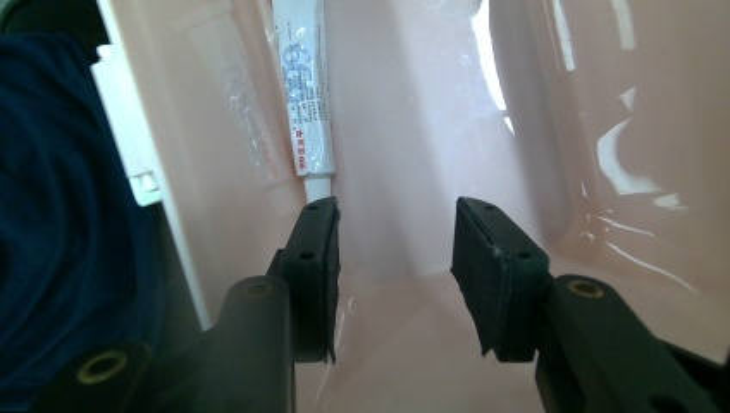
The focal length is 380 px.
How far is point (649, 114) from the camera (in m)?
0.199
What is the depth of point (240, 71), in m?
0.218
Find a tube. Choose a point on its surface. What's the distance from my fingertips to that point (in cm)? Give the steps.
Where the fingertips would meet: pixel (394, 228), depth ≈ 11.2 cm
Tube: pixel (302, 95), depth ≈ 20.5 cm
Ahead = object depth - fingertip depth = 20.5 - 11.2 = 9.3 cm
Right of the fingertips ≈ -4.3 cm
Down from the fingertips ≈ -6.7 cm
Distance = √(ahead² + right² + down²) = √(9.3² + (-4.3)² + (-6.7)²) = 12.2 cm
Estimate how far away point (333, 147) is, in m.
0.225
